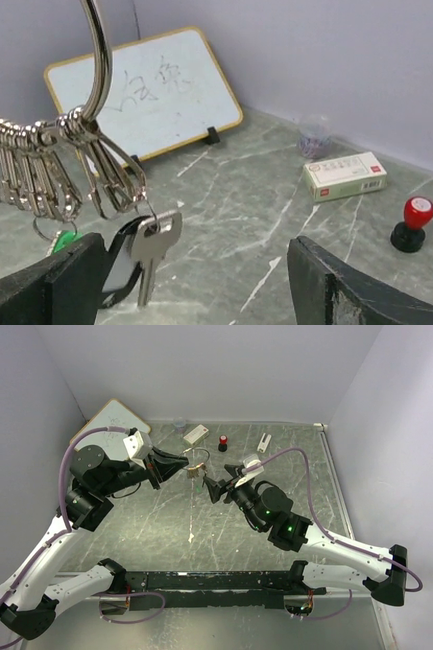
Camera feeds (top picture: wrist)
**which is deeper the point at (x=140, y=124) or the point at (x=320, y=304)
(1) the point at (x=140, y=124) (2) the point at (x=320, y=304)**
(1) the point at (x=140, y=124)

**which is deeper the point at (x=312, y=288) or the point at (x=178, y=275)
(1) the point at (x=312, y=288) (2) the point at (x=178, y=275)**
(2) the point at (x=178, y=275)

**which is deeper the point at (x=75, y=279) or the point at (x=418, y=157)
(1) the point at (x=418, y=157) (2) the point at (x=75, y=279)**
(1) the point at (x=418, y=157)

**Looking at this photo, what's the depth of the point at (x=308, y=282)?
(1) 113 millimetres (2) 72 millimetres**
(1) 113 millimetres

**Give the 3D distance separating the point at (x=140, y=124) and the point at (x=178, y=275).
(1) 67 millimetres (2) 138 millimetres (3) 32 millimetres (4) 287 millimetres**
(4) 287 millimetres

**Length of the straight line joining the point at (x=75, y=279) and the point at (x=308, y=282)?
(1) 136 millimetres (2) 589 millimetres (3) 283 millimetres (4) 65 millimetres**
(4) 65 millimetres

